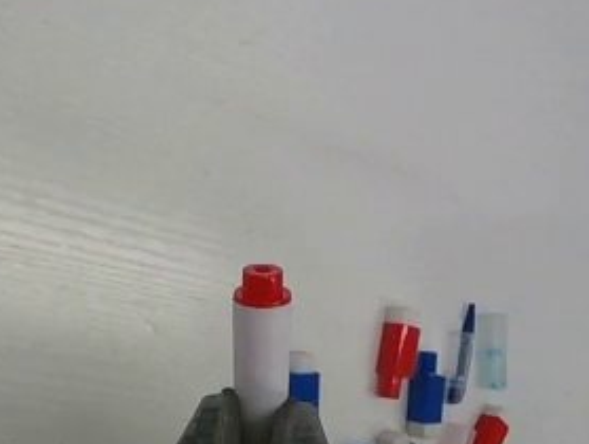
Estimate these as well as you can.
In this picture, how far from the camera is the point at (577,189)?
0.472 m
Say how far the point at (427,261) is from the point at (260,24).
0.135 m
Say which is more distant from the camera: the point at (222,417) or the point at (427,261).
the point at (427,261)
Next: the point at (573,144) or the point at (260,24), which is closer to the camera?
the point at (260,24)
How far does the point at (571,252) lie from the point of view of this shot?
0.468 m
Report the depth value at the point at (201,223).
0.307 m
